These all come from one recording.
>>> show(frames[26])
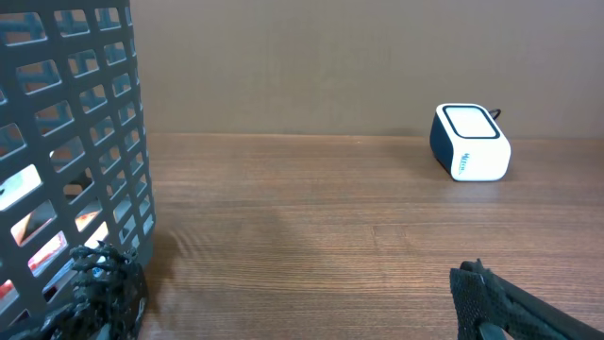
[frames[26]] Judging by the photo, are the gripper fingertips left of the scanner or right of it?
left
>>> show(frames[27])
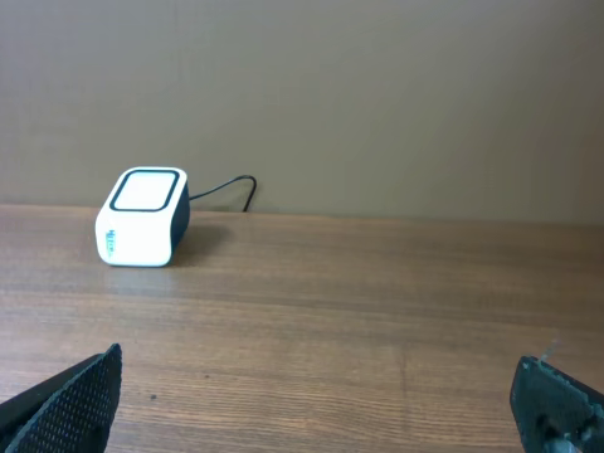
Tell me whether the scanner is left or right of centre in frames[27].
left
